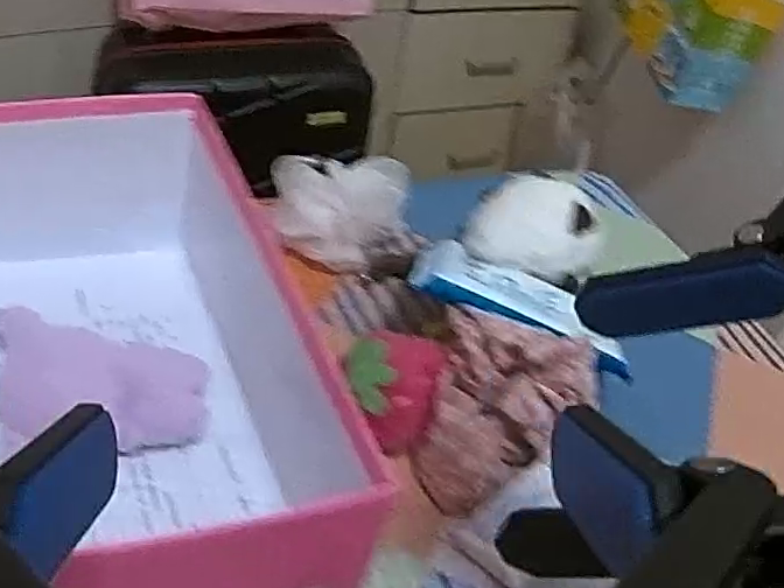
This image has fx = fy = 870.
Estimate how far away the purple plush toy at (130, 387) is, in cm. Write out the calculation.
True size: about 9.9 cm
Edge pixels: (1, 370), (204, 398)
Size in the image = sqrt((204 - 1)^2 + (398 - 370)^2) = 205 px
Depth = focal length * true size / size in the image = 870 * 9.9 / 205 = 42.0 cm
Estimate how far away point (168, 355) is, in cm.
42.0
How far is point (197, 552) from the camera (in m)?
0.25
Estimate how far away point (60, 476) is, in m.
0.12
